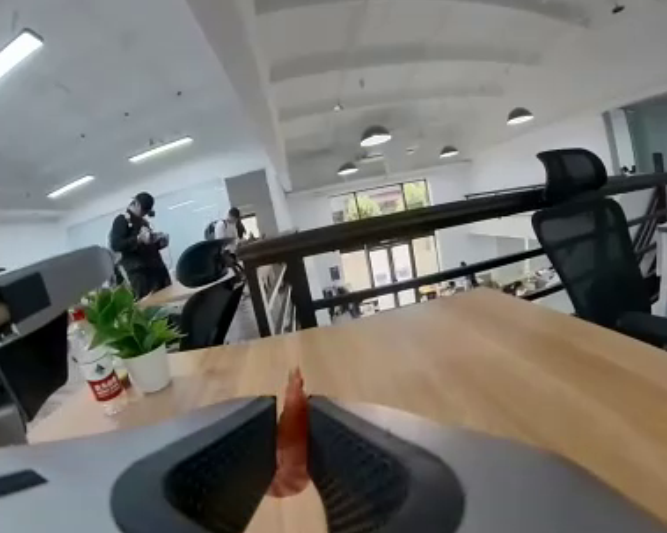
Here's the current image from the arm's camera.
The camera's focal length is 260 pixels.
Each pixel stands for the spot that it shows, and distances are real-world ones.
### how far away is the spot at (x=419, y=370) from the spot at (x=85, y=370)
A rough figure will do. Say it as you would aloud.
twenty-five inches

### What is the true 3D distance from the spot at (x=166, y=157) to the spot at (x=173, y=176)? A rough figure will do. Say it as you would aloud.
seventeen inches

### So how far away from us is the spot at (x=166, y=157) in this picture? A rough figure will do. Say it as you would aloud.
one hundred eighty inches

